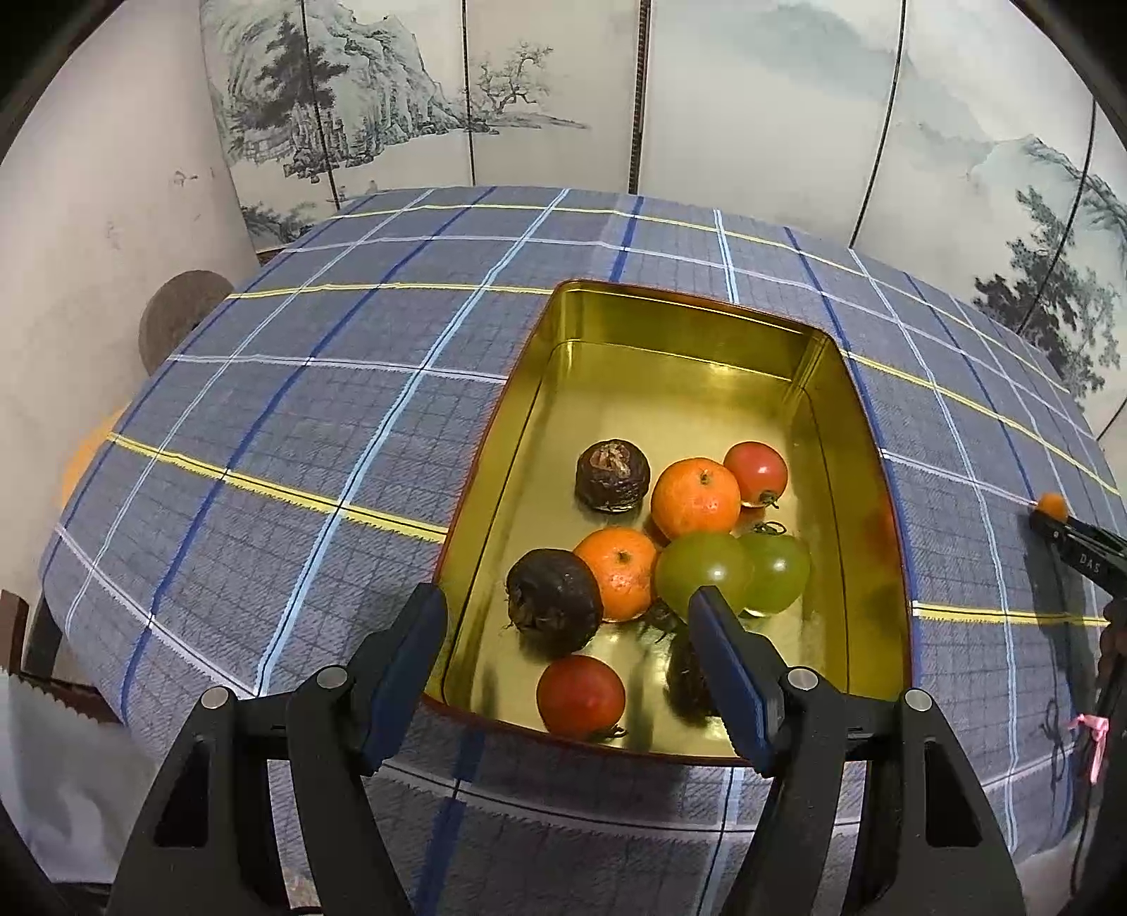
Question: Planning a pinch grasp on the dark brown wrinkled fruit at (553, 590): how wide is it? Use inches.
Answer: I'd say 1.3in.

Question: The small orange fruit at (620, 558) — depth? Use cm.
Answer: It's about 15.8cm away.

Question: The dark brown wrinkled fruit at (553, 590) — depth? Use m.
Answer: Close to 0.141m.

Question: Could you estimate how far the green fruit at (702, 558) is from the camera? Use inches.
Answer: It's roughly 5.6in from the lens.

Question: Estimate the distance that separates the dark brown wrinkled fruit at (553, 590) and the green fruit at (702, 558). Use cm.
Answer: 5.2cm

